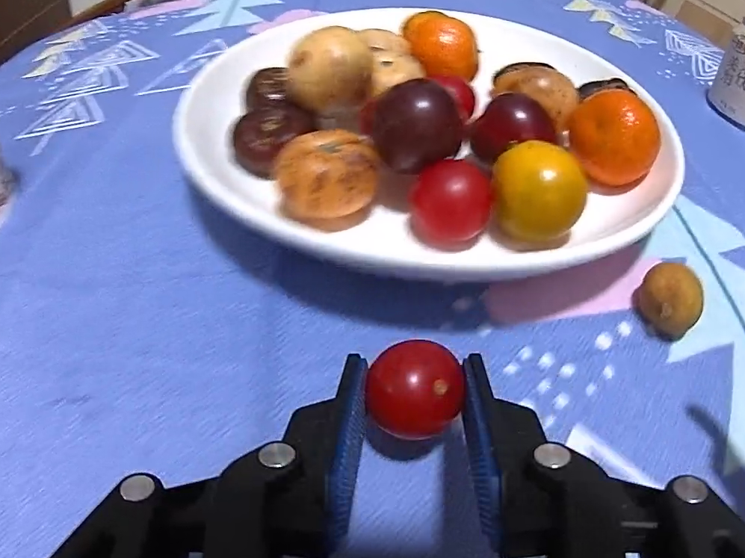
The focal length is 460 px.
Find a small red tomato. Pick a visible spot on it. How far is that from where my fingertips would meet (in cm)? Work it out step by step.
Where the fingertips would meet: pixel (411, 375), depth ≈ 13.1 cm
Small red tomato: pixel (414, 388), depth ≈ 10.9 cm
Ahead = object depth − fingertip depth = 10.9 − 13.1 = -2.2 cm
Right of the fingertips ≈ 0.1 cm
Down from the fingertips ≈ -0.2 cm
Straight-line distance = √(ahead² + right² + down²) = √((-2.2)² + 0.1² + (-0.2)²) = 2.2 cm
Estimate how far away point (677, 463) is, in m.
0.13
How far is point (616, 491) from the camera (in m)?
0.07
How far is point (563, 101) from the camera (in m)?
0.20
